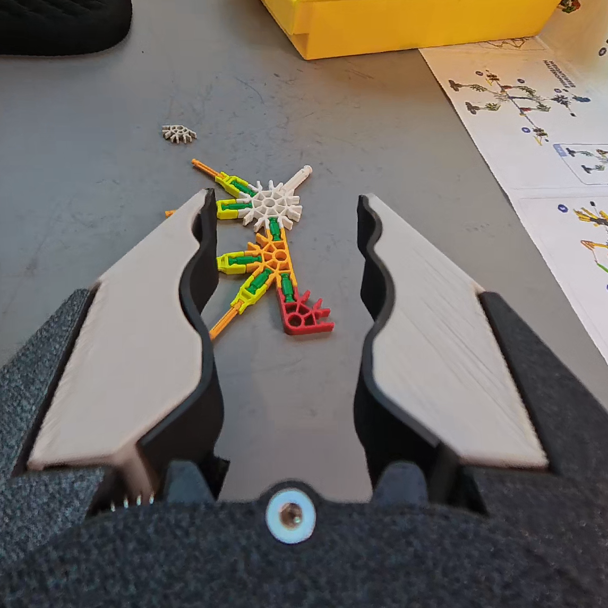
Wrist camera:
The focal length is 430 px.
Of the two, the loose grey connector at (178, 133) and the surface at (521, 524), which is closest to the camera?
the surface at (521, 524)
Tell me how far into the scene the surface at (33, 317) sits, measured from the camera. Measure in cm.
19.3 cm
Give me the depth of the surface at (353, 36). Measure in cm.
32.5 cm
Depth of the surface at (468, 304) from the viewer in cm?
9.2 cm
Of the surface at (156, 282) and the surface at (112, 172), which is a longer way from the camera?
the surface at (112, 172)
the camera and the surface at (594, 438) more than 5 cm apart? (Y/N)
Y
